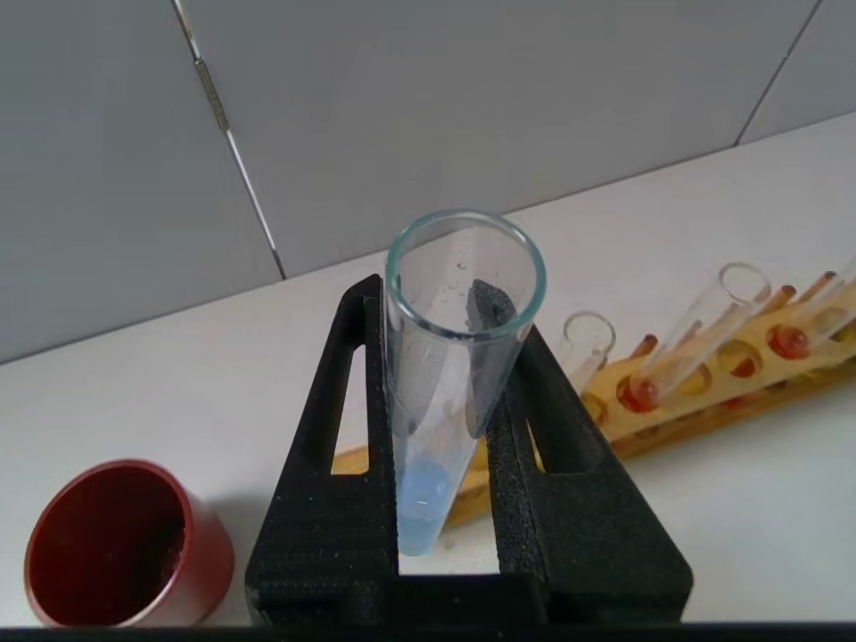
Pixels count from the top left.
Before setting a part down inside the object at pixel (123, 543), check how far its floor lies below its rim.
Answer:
93 millimetres
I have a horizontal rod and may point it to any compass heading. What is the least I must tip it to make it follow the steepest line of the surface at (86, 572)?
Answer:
84°
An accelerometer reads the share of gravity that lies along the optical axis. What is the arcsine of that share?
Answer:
58°
